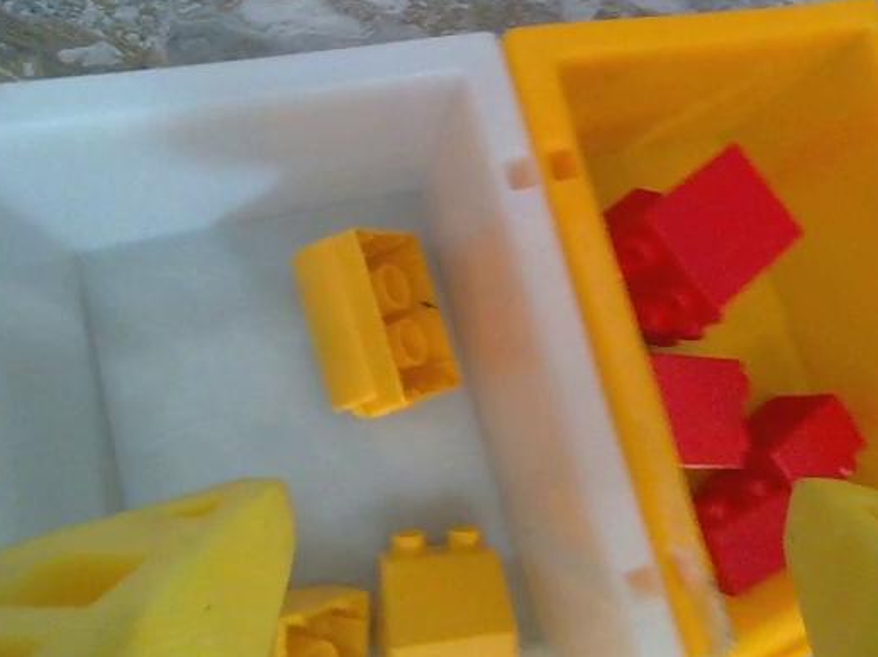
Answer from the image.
In the gripper's forward direction, the gap from the tips to the white container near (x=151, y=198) measures 3 inches.
In the pointing direction, the distance still to close between the jaws and the yellow-orange studded plastic brick near (x=373, y=312) is 3 inches.
Aligning the fingers with the yellow-orange lego near (x=444, y=613), as seen in the wrist camera, takes a vertical move of 3 inches down.
The side of the gripper that the yellow-orange studded plastic brick near (x=373, y=312) is on is the left.
Measured left/right from the fingertips, the yellow-orange lego near (x=444, y=613) sits 1 inch left.
The sideways correction needed to align the end effector with the white container is 4 inches left.
